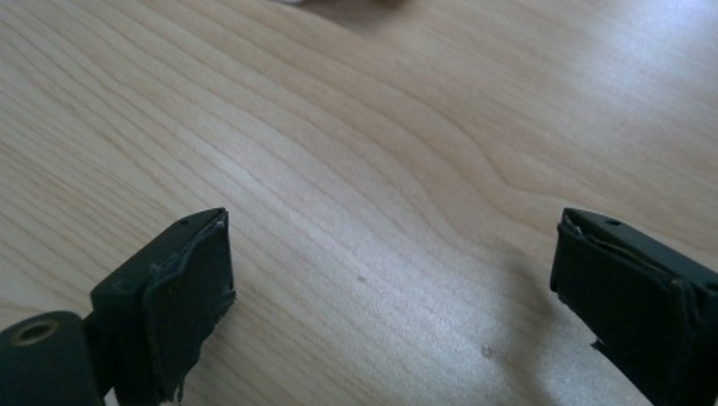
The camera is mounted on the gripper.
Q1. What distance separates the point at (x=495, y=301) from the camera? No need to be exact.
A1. Depth: 11 cm.

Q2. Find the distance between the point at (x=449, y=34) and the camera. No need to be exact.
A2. 15 cm.

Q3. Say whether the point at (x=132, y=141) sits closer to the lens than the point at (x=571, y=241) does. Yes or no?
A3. No

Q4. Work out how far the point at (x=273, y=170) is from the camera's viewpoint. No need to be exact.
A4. I'd estimate 12 cm.

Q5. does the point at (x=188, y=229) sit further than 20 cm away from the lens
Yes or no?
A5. No

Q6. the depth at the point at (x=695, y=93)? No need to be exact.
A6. Roughly 14 cm from the viewpoint.

